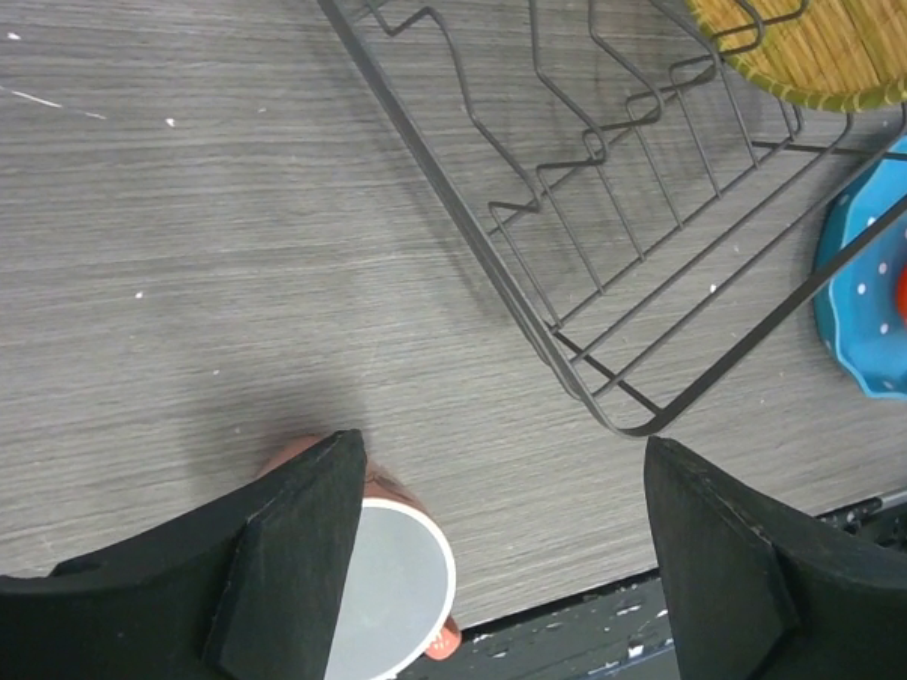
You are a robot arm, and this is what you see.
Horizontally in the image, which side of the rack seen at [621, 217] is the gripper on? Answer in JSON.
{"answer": "left"}
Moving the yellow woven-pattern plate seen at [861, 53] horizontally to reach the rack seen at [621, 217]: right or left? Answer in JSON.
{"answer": "left"}
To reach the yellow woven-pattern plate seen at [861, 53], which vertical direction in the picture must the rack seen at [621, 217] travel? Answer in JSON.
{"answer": "up"}
